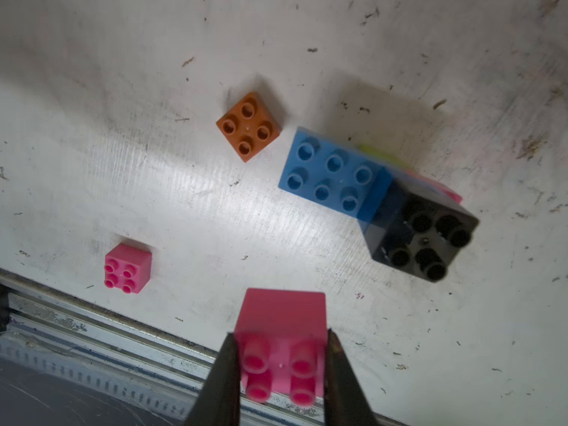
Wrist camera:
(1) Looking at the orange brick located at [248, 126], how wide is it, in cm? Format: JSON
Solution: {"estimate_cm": 3.4}
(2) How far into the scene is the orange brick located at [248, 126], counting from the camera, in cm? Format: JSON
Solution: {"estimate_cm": 16.8}
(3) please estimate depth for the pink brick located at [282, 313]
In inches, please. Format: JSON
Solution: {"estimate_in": 3.6}
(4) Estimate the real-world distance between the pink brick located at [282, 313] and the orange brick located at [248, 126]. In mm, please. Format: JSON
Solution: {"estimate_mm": 118}
